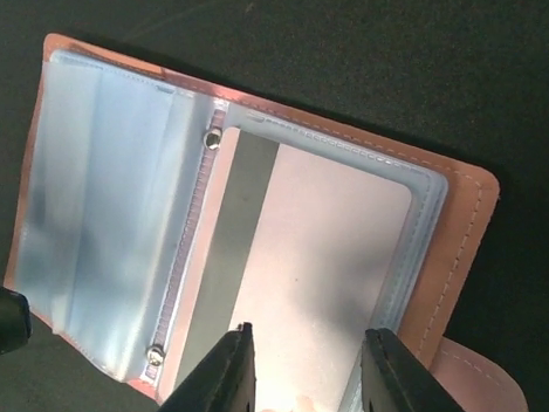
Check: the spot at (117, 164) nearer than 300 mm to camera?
yep
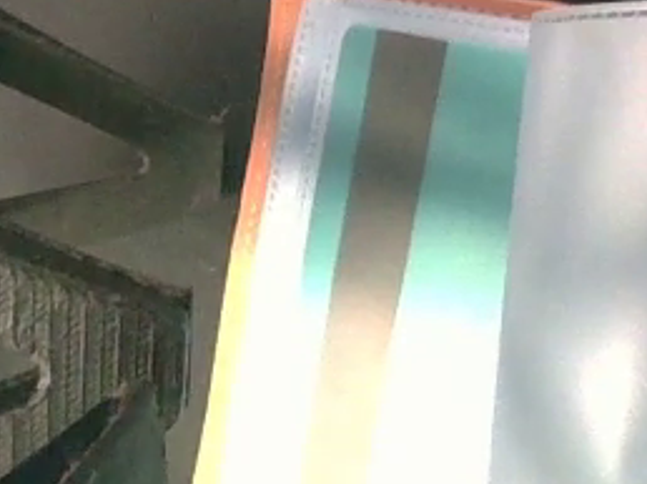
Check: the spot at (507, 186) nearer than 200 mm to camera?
yep
